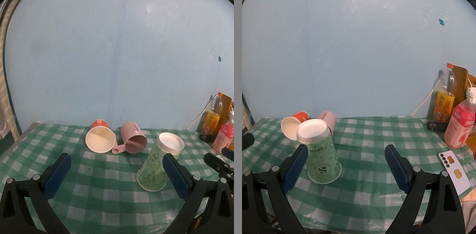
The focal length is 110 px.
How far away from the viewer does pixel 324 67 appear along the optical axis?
0.371 meters

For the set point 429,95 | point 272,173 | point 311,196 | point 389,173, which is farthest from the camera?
point 429,95

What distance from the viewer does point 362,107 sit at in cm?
45.2

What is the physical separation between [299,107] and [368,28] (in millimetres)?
436

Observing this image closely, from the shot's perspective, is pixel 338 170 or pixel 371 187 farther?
pixel 338 170

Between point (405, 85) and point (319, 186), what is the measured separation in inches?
17.26

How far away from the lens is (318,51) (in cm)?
33.9

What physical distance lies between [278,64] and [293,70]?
8.6 cm

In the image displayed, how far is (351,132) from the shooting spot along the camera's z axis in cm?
39.0

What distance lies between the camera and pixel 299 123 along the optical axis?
0.314 m

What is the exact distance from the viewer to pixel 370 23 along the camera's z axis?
0.289 meters

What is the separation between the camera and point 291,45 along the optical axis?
0.315 meters

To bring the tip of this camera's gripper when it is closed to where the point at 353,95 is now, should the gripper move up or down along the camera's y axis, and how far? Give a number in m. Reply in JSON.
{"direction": "up", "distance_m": 0.118}

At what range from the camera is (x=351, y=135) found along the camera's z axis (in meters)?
0.372

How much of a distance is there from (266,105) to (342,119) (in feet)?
1.387

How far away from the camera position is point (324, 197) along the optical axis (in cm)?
17.9

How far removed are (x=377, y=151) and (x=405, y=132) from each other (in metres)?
0.147

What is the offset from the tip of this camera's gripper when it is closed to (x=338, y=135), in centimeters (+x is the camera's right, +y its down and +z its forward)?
(-5.6, 2.6, 24.2)

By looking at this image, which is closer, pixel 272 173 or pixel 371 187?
pixel 272 173

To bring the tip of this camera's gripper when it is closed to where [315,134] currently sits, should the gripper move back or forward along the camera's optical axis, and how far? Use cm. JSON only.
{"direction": "forward", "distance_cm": 3.8}

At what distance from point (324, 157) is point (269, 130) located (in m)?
0.381

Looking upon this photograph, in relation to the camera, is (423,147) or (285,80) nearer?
(423,147)

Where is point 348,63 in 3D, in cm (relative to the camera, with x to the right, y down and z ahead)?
(-3.2, -19.2, 36.6)

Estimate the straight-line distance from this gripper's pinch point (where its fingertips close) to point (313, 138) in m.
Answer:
0.067

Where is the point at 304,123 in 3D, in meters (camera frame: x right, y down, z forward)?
(-0.102, 0.013, 0.192)

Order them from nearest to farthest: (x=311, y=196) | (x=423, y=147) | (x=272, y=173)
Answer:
1. (x=272, y=173)
2. (x=311, y=196)
3. (x=423, y=147)

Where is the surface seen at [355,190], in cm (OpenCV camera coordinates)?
(-0.3, 15.7, 20.2)
